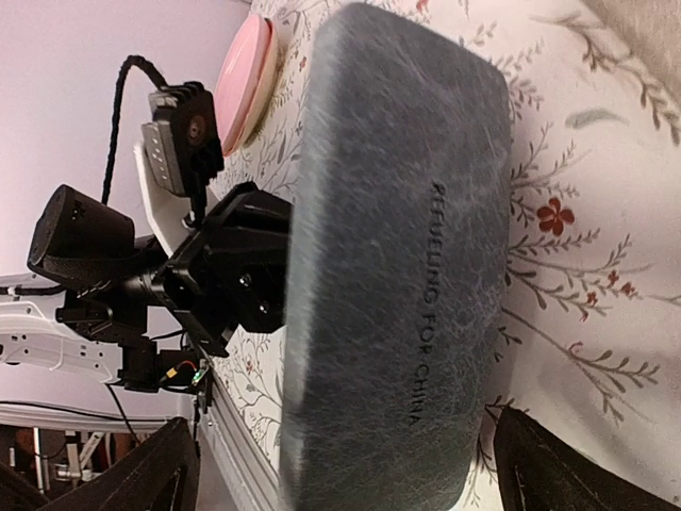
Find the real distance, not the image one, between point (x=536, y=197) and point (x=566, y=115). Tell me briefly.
The distance from point (x=536, y=197) to point (x=566, y=115) is 34 mm.
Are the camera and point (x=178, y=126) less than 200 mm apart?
yes
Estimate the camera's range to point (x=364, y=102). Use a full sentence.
Relative to the camera, point (x=364, y=102) sits at a depth of 83 mm.
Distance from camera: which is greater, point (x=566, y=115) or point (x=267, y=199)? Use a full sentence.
In terms of distance to the camera, between point (x=566, y=115) and point (x=267, y=199) the larger belongs to point (x=267, y=199).
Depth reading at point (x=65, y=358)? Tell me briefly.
The distance from the camera to point (x=65, y=358) is 374 mm.
